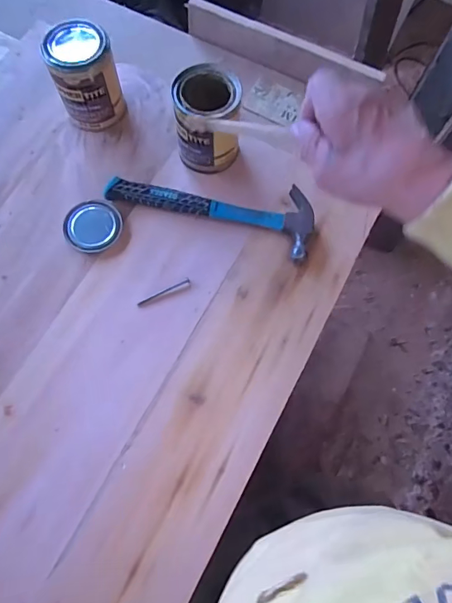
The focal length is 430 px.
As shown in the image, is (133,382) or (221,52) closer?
(133,382)

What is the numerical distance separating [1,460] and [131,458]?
142 mm

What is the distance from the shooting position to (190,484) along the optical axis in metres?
0.47

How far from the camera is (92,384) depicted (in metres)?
0.49

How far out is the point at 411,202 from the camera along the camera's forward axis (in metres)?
0.31

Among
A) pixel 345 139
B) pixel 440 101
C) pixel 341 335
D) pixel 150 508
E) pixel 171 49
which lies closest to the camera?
pixel 345 139

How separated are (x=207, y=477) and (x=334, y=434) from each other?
909 mm

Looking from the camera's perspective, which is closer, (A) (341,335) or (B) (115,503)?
(B) (115,503)

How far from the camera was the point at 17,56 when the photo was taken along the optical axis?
662mm

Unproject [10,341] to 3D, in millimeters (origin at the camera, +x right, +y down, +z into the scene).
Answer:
(-261, 49, 515)

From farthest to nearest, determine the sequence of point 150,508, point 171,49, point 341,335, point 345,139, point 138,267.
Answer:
point 341,335 → point 171,49 → point 138,267 → point 150,508 → point 345,139

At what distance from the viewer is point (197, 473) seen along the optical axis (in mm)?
470

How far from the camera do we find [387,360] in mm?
1341

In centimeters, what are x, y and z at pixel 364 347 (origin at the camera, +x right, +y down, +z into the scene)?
(44.7, 14.7, 137.2)

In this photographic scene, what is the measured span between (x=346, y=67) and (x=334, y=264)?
379 millimetres

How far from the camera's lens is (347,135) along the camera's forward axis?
31.8 centimetres

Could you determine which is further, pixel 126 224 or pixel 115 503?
pixel 126 224

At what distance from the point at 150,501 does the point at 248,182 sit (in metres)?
0.42

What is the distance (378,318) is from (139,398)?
1.11 meters

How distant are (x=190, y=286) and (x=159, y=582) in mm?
325

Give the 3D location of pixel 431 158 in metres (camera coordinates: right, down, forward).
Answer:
(0.144, -0.100, 0.299)

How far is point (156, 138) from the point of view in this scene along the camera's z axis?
616 mm

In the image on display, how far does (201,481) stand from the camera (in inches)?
18.43
